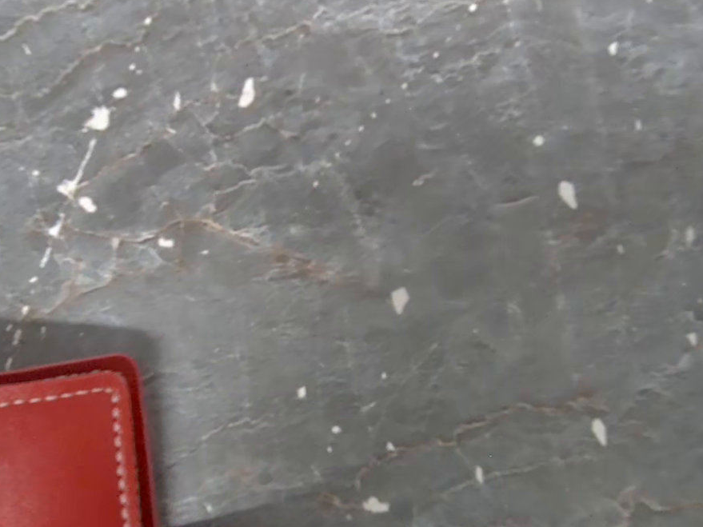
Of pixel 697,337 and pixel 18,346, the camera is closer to pixel 18,346.
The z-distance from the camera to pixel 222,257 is 13.2 centimetres.
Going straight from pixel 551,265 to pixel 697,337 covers 4.2 centimetres.
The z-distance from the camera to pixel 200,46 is 13.7 centimetres.
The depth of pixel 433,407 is 13.4 centimetres.
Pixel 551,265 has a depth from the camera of 14.2 centimetres.
